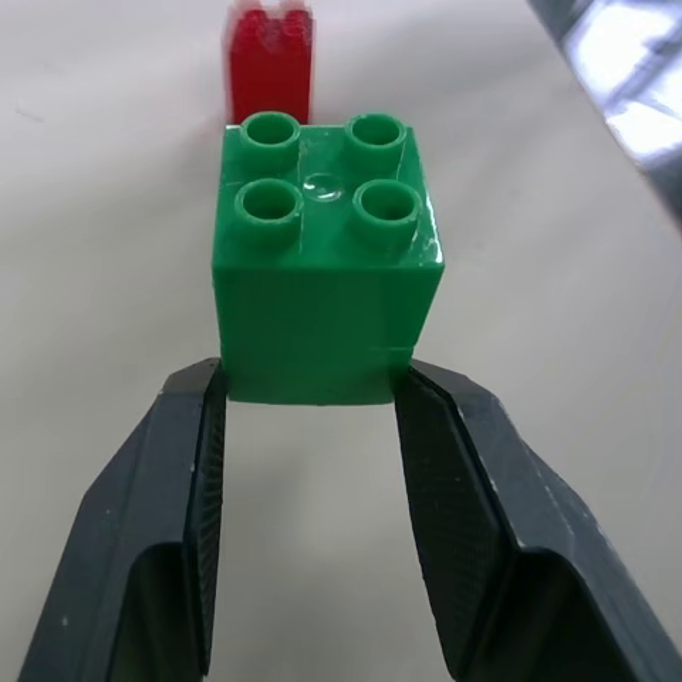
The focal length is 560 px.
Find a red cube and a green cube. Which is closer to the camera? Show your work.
Red cube: at (272, 64), depth ≈ 21.2 cm
Green cube: at (326, 256), depth ≈ 7.7 cm
Compare the depths: 7.7 < 21.2
Answer: green cube
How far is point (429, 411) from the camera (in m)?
0.08
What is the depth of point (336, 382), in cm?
9.5
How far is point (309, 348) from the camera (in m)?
0.09
